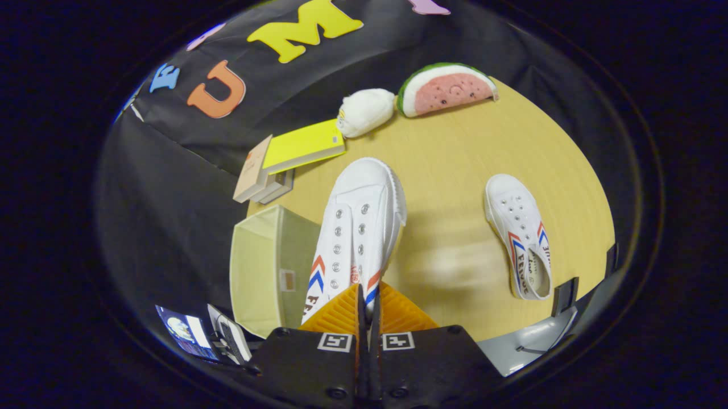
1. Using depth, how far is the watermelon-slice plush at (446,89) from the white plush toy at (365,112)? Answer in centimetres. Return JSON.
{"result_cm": 23.2}
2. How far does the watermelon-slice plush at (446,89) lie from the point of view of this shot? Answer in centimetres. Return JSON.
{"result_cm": 33.2}
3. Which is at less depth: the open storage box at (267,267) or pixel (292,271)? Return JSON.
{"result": "pixel (292,271)"}
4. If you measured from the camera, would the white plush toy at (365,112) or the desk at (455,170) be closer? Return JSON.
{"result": "desk"}
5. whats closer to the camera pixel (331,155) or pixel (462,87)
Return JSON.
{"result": "pixel (462,87)"}
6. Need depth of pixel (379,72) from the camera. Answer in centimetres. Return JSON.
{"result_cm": 48.8}
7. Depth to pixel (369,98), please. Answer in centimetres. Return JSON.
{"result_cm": 41.5}
